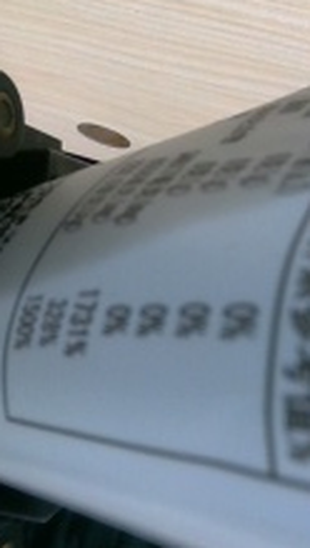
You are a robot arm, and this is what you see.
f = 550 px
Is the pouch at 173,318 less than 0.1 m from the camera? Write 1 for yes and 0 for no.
1
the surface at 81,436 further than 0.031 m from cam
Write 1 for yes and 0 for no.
1
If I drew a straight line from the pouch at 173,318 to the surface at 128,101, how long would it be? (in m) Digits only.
0.350
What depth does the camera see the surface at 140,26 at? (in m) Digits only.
0.274
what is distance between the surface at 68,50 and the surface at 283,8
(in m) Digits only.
0.143
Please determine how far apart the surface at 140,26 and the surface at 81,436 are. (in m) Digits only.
0.264
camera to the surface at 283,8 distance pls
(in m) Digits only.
0.230
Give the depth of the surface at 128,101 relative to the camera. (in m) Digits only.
0.375
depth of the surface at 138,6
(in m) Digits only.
0.257
